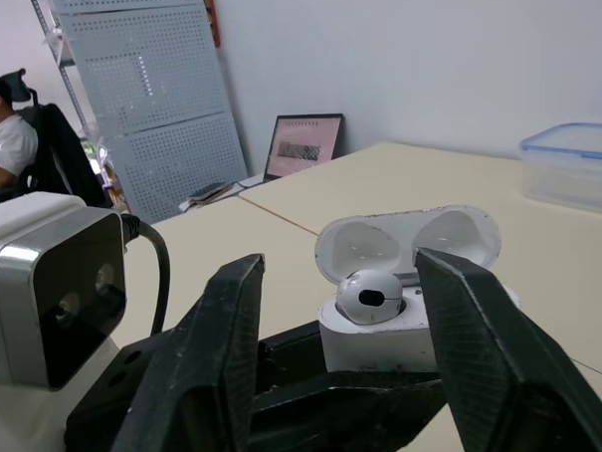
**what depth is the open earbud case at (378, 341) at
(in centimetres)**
9.8 centimetres

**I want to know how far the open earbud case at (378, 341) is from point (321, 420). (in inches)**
0.9 inches

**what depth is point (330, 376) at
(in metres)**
0.099 metres

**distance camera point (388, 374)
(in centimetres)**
9.7 centimetres

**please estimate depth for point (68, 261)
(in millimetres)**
97 millimetres

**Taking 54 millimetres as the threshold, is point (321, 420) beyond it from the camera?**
yes

